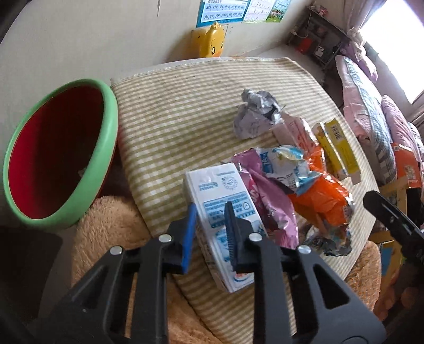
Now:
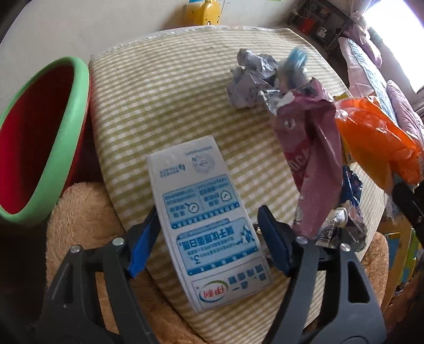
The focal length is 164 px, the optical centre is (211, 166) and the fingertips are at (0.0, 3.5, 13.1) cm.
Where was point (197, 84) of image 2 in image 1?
[208, 117]
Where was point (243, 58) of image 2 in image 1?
[246, 97]
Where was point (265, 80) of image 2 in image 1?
[264, 115]
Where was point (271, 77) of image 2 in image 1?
[269, 112]
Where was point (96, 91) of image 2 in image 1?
[121, 117]
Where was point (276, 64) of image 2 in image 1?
[273, 100]
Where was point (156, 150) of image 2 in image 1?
[179, 172]
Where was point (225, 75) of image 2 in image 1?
[231, 108]
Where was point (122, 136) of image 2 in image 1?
[149, 159]
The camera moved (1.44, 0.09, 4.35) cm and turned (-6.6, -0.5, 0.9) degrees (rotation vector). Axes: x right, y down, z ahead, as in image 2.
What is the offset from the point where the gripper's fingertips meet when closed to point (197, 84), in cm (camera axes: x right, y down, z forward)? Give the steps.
Same point in image 1: (208, 117)
Lens distortion: too large to triangulate
Depth ~ 17.9 cm
Right of the camera ~ -1.7 cm
Down from the camera ~ -10.0 cm
Offset = (right, down, depth) - fingertips = (-1.7, -10.0, 17.9) - (0.0, 3.5, 13.1) = (-1.7, -13.5, 4.8) cm
Is that point where the fingertips would close? no
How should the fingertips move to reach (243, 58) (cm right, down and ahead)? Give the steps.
Same point in image 1: (246, 97)
Lens distortion: too large to triangulate
Depth ~ 14.2 cm
Right of the camera ~ 3.4 cm
Down from the camera ~ -11.4 cm
Offset = (right, down, depth) - fingertips = (3.4, -11.4, 14.2) - (0.0, 3.5, 13.1) = (3.4, -14.9, 1.1) cm
Is that point where the fingertips would close? no
